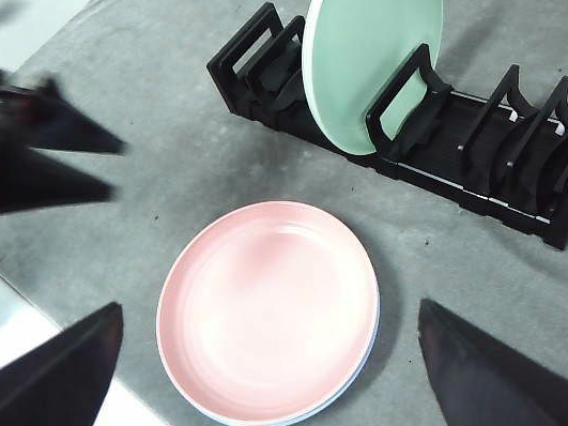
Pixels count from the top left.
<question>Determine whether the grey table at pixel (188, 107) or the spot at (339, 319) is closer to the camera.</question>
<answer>spot at (339, 319)</answer>
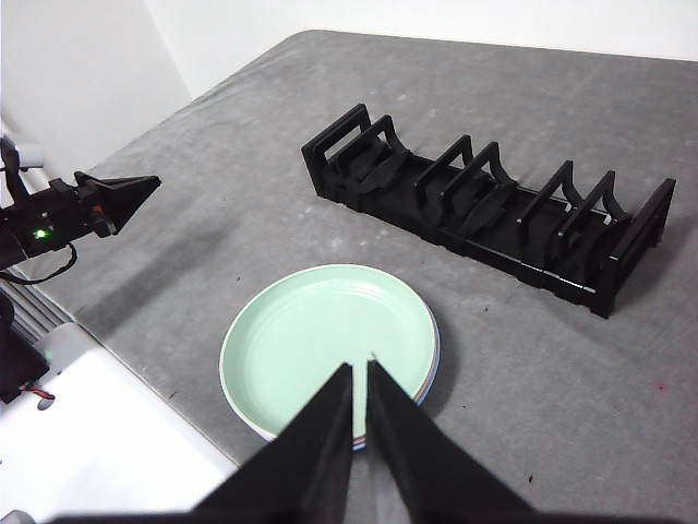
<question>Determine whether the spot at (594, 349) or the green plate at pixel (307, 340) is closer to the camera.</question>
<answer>spot at (594, 349)</answer>
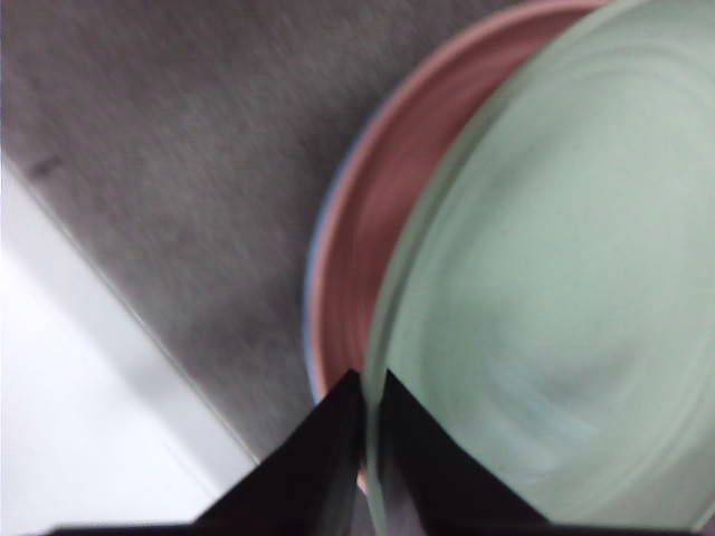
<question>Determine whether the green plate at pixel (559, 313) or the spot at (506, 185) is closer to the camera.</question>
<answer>spot at (506, 185)</answer>
